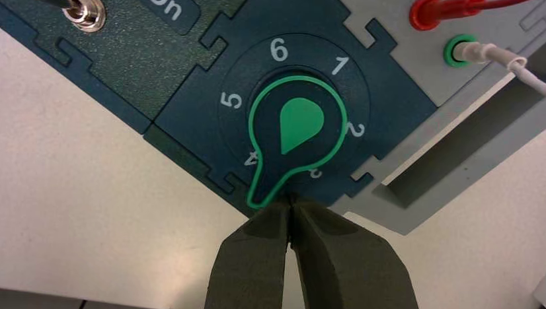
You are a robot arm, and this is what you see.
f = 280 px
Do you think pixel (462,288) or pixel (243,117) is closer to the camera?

pixel (243,117)

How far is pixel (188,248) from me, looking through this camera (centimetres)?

27.1

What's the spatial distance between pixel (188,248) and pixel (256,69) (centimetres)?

20.7

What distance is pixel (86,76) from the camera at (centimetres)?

13.1

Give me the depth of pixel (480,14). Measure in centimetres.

11.9

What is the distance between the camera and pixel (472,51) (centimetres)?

11.1

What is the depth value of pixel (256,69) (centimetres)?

12.9

